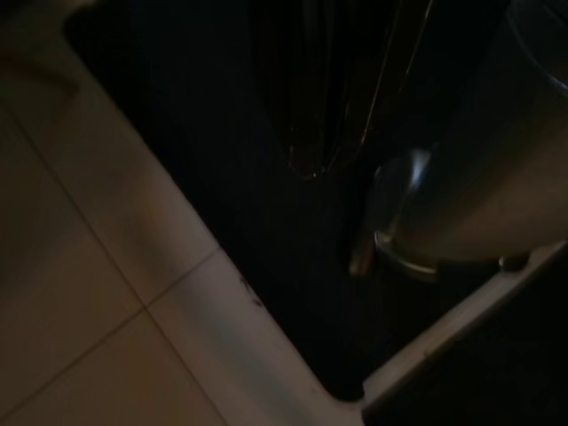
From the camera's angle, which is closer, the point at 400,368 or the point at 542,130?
the point at 542,130

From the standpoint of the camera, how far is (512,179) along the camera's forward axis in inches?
8.05

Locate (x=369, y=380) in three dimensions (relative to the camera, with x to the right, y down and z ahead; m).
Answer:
(0.148, 0.281, 0.609)

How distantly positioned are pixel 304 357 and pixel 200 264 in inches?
9.94

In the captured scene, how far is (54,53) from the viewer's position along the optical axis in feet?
2.733

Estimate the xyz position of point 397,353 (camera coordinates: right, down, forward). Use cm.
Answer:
(19.5, 23.4, 60.8)

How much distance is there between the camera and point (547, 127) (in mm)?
172

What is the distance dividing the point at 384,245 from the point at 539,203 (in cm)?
17.2

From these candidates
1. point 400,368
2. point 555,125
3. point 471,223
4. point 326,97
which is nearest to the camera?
point 326,97

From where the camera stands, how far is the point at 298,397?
616 mm

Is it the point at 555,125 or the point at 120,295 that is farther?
the point at 120,295

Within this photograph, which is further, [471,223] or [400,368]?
[400,368]

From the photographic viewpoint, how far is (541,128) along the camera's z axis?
17.5 cm

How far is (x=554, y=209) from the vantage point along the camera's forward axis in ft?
0.656

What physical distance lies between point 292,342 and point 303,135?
0.596 m

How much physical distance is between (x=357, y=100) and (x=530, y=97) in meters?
0.153

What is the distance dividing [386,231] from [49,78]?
0.873 meters

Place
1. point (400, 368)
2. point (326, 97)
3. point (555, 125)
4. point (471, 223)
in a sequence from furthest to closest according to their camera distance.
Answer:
point (400, 368) > point (471, 223) > point (555, 125) > point (326, 97)

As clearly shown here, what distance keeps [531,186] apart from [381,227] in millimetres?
176

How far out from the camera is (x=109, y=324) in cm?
66.6

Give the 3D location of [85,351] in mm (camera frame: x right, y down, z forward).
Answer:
(-378, 252, 666)

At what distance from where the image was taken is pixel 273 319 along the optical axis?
2.078 feet

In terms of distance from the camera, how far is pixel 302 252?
643mm
